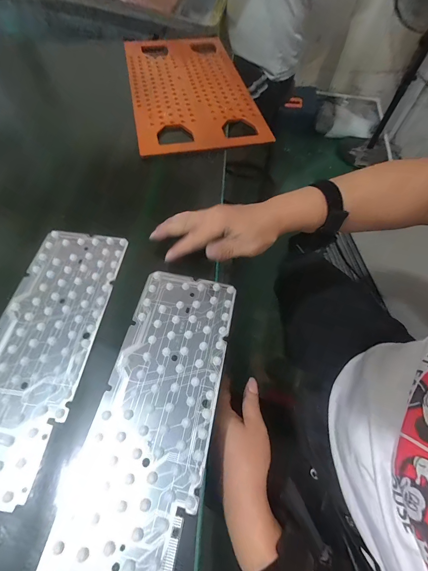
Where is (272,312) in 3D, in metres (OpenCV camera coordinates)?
(0.247, 0.110, 1.179)

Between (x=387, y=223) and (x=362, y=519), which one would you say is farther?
(x=387, y=223)

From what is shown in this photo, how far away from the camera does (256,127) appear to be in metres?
0.504

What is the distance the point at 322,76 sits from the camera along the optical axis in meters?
1.319

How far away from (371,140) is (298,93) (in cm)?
44.5

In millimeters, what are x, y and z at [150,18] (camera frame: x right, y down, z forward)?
(-167, -701, 695)

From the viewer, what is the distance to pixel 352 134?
58.36 inches

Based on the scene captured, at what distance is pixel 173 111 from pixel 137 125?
0.259 feet

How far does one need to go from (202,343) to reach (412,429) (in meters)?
0.213

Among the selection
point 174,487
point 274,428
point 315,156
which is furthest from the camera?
point 315,156

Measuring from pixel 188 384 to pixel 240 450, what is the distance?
86 millimetres

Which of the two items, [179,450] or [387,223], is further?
[387,223]

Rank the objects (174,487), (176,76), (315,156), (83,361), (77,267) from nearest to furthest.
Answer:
(174,487)
(83,361)
(77,267)
(176,76)
(315,156)

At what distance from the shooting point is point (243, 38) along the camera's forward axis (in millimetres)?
794

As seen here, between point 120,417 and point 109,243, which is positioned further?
point 109,243

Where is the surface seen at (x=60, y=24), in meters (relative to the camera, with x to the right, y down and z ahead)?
(-0.433, -0.736, 0.747)

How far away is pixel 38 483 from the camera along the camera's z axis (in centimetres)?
25.0

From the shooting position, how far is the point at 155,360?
0.993 ft

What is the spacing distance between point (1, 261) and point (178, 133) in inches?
74.89

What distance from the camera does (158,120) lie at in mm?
505

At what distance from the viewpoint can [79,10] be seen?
70.9 cm

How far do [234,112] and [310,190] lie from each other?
0.288m

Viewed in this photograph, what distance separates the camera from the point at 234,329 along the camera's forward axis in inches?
44.09
